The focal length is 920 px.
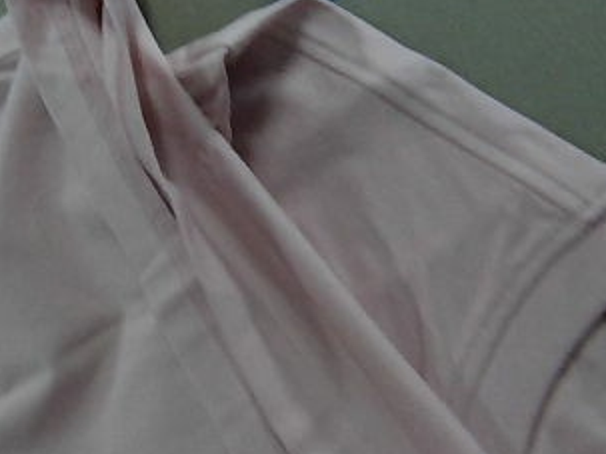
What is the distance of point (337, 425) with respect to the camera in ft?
0.807

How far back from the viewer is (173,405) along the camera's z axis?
25.8 centimetres

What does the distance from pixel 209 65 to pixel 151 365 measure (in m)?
0.087

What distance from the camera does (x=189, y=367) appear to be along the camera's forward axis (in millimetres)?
258

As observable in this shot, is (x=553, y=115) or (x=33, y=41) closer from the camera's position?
(x=553, y=115)

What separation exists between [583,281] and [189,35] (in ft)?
0.414

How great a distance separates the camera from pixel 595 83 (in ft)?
0.785

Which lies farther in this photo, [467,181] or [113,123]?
[113,123]

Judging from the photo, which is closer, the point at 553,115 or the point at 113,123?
the point at 553,115

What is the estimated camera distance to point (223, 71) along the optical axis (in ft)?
0.860

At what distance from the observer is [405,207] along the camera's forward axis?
0.246 metres

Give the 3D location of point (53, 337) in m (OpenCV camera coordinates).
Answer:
(-0.074, 0.033, 0.269)

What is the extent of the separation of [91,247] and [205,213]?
0.121 ft

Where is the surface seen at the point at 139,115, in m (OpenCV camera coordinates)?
(-0.047, -0.032, 0.259)

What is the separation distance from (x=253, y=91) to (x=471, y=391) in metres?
0.099

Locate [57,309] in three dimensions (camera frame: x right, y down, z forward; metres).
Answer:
(-0.073, 0.025, 0.269)

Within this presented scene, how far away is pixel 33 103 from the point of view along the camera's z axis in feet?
0.907

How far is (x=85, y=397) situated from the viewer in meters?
0.265

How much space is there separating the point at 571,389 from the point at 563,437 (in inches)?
0.46

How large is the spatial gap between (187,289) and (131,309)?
18 mm

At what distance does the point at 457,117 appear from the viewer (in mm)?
246
